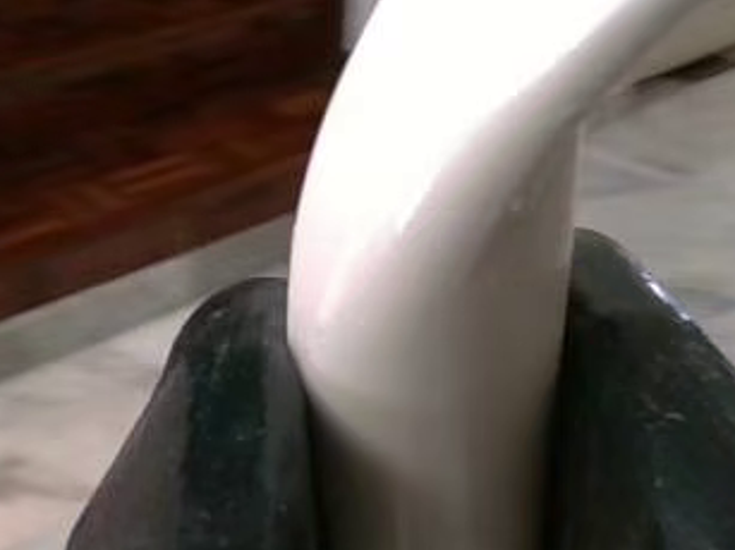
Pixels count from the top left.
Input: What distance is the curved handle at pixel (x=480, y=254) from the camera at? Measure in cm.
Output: about 6.2 cm
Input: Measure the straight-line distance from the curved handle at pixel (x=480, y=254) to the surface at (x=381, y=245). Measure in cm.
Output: about 0.6 cm
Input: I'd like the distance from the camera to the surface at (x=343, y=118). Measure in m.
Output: about 0.069 m
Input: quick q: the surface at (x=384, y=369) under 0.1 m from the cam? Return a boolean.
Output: true
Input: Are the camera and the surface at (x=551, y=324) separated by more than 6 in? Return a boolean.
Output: false
